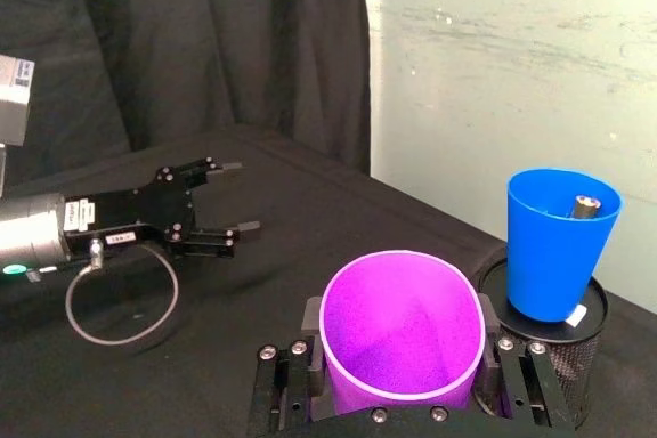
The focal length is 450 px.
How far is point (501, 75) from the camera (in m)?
0.80
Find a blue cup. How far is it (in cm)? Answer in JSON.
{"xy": [553, 249], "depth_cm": 24.9}
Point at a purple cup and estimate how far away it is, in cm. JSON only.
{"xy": [402, 319], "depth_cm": 17.1}
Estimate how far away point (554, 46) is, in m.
0.70
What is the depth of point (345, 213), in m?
0.59
